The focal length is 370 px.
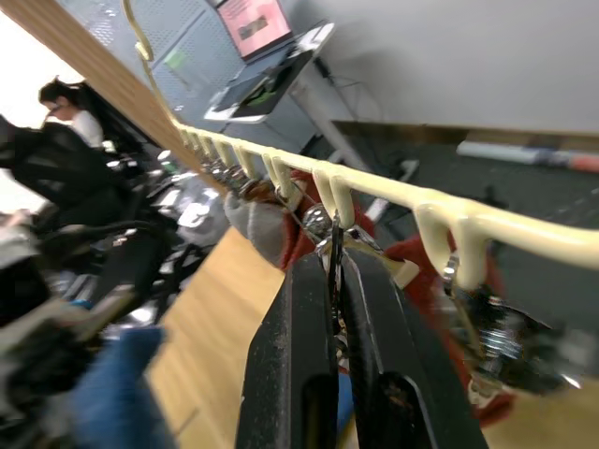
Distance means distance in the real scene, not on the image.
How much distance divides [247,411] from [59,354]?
0.194m

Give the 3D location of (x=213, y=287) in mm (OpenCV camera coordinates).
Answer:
(-146, 112, 623)

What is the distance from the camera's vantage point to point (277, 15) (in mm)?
1218

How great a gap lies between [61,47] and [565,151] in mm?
1272

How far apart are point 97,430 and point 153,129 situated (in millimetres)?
398

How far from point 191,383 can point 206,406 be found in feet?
0.182

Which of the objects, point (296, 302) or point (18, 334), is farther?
point (18, 334)

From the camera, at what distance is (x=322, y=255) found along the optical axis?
0.095 metres

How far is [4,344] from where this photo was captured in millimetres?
188

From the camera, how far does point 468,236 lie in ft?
0.256

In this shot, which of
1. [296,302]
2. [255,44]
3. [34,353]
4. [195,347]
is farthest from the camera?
[255,44]

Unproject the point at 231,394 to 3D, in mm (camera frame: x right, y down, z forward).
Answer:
(-84, 212, 448)

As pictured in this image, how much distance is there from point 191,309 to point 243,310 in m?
0.144

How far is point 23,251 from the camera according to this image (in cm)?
19.8

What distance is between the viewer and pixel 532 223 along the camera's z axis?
0.069 meters

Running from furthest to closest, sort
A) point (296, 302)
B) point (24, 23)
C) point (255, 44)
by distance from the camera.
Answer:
point (255, 44)
point (24, 23)
point (296, 302)

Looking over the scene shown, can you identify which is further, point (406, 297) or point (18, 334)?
point (18, 334)

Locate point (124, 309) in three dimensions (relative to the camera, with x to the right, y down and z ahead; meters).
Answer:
(-0.110, 0.055, 0.228)

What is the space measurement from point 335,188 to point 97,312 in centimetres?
18.5

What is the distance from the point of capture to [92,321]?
0.702 feet

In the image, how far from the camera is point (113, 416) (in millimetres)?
188

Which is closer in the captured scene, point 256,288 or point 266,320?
point 266,320

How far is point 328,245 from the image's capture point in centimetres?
9.9
